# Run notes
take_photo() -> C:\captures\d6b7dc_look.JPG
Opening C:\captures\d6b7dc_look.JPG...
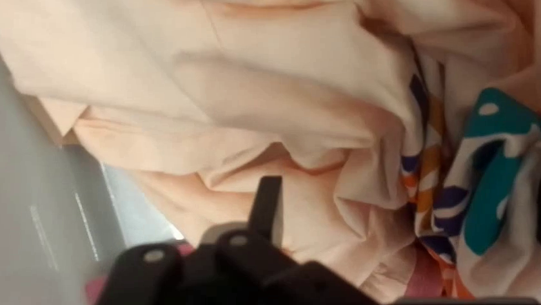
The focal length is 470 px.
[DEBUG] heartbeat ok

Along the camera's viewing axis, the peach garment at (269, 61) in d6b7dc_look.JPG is 14.5 cm out.
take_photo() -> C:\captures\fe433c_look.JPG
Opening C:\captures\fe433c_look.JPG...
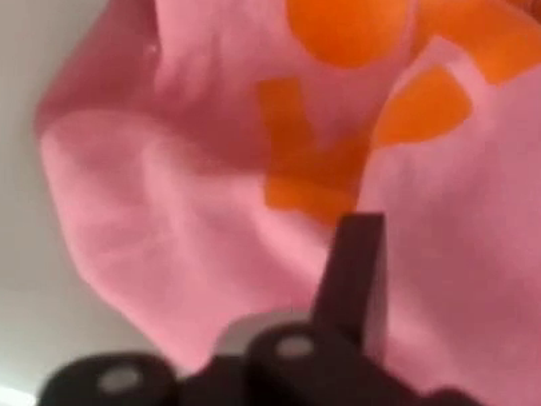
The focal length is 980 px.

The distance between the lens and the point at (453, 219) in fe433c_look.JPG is 18.8 cm.
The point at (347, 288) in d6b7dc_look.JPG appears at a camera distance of 9.1 cm.
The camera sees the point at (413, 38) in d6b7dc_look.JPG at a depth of 14.8 cm.
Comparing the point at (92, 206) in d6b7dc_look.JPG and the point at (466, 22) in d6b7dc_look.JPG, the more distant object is the point at (92, 206) in d6b7dc_look.JPG.
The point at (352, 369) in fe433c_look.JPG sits 11.3 cm from the camera.
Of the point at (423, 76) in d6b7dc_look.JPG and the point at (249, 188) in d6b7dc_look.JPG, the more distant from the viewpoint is the point at (249, 188) in d6b7dc_look.JPG.
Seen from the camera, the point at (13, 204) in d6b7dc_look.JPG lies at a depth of 21.5 cm.
